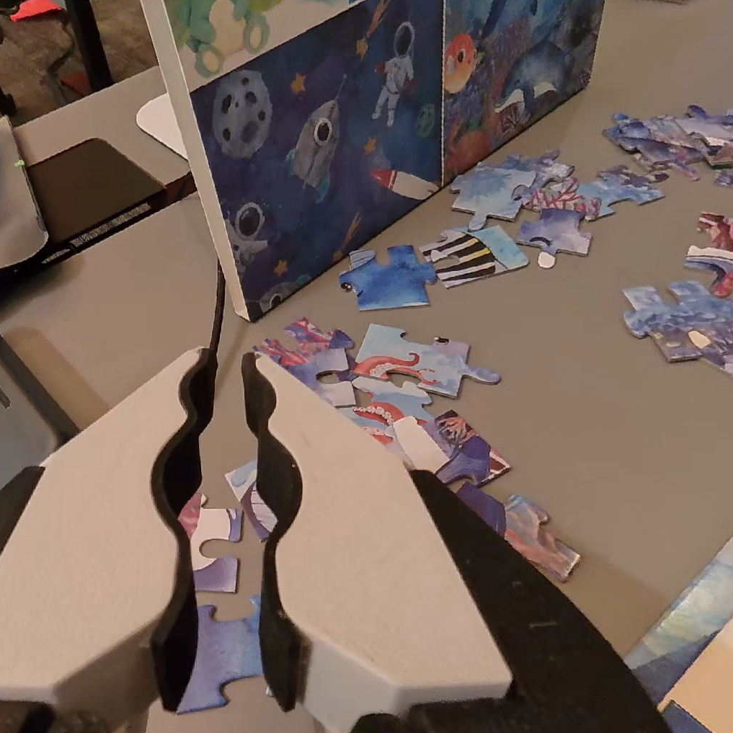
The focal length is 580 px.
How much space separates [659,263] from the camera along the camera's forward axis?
329 millimetres

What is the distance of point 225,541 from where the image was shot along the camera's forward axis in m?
0.214

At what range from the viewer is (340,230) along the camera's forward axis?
0.315 metres

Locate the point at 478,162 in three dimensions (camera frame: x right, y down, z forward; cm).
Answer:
(6.1, -12.0, 38.8)

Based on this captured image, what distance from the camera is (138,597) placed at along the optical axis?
0.067 m

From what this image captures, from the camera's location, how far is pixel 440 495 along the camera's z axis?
0.311ft

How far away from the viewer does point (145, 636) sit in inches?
2.45

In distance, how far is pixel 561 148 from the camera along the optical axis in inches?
15.66

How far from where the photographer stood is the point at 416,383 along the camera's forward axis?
0.889 ft

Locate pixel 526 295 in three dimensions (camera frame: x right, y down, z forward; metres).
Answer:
(0.073, -0.031, 0.312)

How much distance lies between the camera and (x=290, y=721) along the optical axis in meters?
0.175
